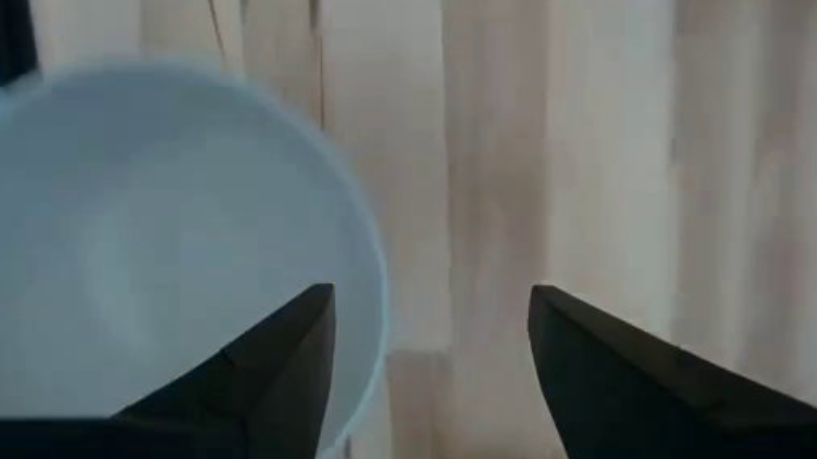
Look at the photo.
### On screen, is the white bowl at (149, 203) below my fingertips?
Nope.

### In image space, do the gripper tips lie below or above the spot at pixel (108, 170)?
The gripper tips appear below the spot at pixel (108, 170) in the picture.

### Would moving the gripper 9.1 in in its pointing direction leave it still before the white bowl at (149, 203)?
Nope.

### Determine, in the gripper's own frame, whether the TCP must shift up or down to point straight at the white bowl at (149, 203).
Go down.

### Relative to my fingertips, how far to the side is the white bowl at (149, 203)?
Just about 12.3 cm to the left.

